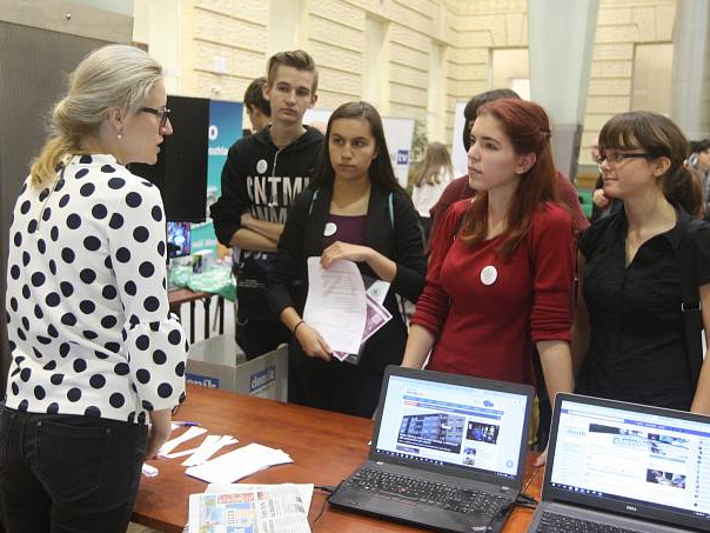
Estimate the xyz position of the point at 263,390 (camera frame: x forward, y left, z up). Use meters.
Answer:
(2.59, 0.31, -0.42)

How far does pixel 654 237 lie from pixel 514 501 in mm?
706

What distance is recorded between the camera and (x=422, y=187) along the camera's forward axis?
23.4 feet

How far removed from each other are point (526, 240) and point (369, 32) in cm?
1107

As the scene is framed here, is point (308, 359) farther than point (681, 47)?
No

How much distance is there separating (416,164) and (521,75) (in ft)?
14.8

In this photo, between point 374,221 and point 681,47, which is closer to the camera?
point 374,221

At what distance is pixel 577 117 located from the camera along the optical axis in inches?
311

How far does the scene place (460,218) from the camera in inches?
79.8

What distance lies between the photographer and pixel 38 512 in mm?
1501

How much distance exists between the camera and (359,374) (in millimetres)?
2336

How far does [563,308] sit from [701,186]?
1.65ft

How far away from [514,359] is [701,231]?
0.53m

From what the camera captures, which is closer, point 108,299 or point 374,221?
point 108,299

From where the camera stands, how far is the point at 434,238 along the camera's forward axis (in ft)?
7.02

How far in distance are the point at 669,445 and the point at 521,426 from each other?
30 cm

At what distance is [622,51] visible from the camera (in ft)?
45.4

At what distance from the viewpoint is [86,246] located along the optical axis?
1355 millimetres

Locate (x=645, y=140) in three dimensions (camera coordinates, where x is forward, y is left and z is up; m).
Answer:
(1.81, -0.68, 0.30)

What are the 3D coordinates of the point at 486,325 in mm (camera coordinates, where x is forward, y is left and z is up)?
(1916, -326, -146)

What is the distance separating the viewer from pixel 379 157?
7.65 feet

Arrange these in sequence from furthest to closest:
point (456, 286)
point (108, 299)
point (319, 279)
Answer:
point (319, 279), point (456, 286), point (108, 299)

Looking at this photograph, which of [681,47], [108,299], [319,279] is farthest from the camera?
[681,47]
